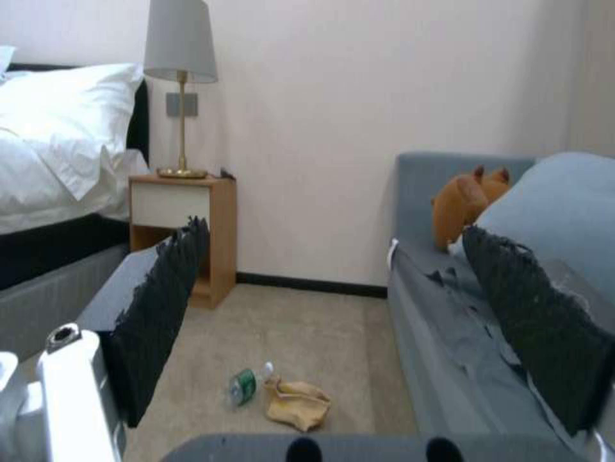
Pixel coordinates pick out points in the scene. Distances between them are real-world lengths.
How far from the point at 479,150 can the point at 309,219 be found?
0.869 metres

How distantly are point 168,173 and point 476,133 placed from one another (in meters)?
1.449

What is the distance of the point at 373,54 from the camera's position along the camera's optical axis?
1.523 metres

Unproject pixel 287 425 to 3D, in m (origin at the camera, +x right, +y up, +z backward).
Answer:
(-0.057, -0.390, -0.835)

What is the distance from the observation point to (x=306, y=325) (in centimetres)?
134.6

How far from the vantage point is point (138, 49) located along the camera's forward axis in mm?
1642

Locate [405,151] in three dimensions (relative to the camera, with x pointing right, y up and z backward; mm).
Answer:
(483, 299, -1552)

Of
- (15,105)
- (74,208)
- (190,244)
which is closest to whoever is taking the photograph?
(190,244)

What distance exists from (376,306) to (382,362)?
43.2cm

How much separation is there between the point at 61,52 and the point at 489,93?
221.6 cm

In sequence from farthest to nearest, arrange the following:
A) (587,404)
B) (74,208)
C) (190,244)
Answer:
(74,208) > (190,244) > (587,404)

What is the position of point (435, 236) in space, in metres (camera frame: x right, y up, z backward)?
(0.470, -0.013, -1.157)

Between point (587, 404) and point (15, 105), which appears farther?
point (15, 105)

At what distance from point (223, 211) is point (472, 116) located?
4.076 ft

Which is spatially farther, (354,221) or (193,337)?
(354,221)

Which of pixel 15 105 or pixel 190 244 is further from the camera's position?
pixel 15 105

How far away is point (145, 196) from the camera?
4.530ft

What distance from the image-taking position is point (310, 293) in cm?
166.2

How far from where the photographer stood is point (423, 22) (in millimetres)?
1471

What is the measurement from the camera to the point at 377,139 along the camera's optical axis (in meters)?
1.568

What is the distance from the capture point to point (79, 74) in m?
1.522

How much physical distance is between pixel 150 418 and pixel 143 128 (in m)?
1.252

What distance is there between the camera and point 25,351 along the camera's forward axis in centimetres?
100.4
